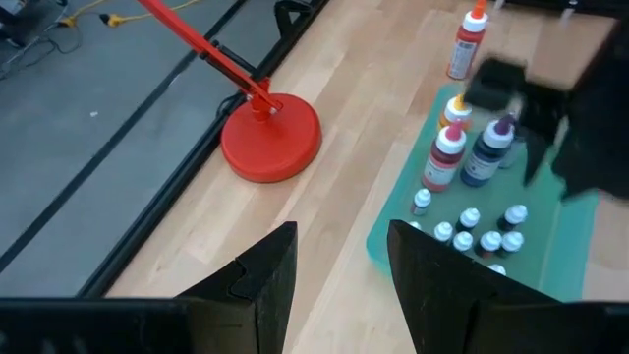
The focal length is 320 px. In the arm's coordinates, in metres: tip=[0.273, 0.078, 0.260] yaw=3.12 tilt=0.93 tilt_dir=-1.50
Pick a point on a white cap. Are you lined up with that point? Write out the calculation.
White cap: pixel (462, 242)
Where the gripper would land if lowered straight down: (358, 338)
Gap right in the image: about 0.115 m
Gap up in the image: about 0.085 m
Image right, in the arm's axes = (cos(yaw), sin(yaw)) = (cos(3.12), sin(3.12)) = (-1.000, 0.022)
Image up, in the arm's axes = (-sin(yaw), cos(yaw)) = (-0.022, -1.000)
Move = gap right * image right + gap up * image up = 0.115 * (-1.000, 0.022) + 0.085 * (-0.022, -1.000) = (-0.117, -0.082) m
Goal = tip + move = (0.273, 0.078) + (-0.117, -0.082) = (0.156, -0.004) m
Distance to move = sqrt((-0.117)^2 + (-0.082)^2) = 0.143 m
Lined up (within 0.02 m)? 0.143 >= 0.02, so no
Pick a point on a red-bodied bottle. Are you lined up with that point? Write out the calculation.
Red-bodied bottle: pixel (470, 33)
Where the gripper would land if lowered straight down: (358, 338)
Gap right in the image: about 0.178 m
Gap up in the image: about 0.359 m
Image right, in the arm's axes = (cos(yaw), sin(yaw)) = (cos(3.12), sin(3.12)) = (-1.000, 0.022)
Image up, in the arm's axes = (-sin(yaw), cos(yaw)) = (-0.022, -1.000)
Move = gap right * image right + gap up * image up = 0.178 * (-1.000, 0.022) + 0.359 * (-0.022, -1.000) = (-0.186, -0.355) m
Goal = tip + move = (0.273, 0.078) + (-0.186, -0.355) = (0.087, -0.277) m
Distance to move = sqrt((-0.186)^2 + (-0.355)^2) = 0.401 m
Lined up (within 0.02 m)? 0.401 >= 0.02, so no
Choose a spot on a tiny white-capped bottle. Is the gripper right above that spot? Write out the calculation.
Tiny white-capped bottle: pixel (423, 196)
Where the gripper would land if lowered straight down: (358, 338)
Gap right in the image: about 0.085 m
Gap up in the image: about 0.142 m
Image right, in the arm's axes = (cos(yaw), sin(yaw)) = (cos(3.12), sin(3.12)) = (-1.000, 0.022)
Image up, in the arm's axes = (-sin(yaw), cos(yaw)) = (-0.022, -1.000)
Move = gap right * image right + gap up * image up = 0.085 * (-1.000, 0.022) + 0.142 * (-0.022, -1.000) = (-0.088, -0.140) m
Goal = tip + move = (0.273, 0.078) + (-0.088, -0.140) = (0.185, -0.062) m
Distance to move = sqrt((-0.088)^2 + (-0.140)^2) = 0.165 m
Lined up (within 0.02 m)? 0.165 >= 0.02, so no
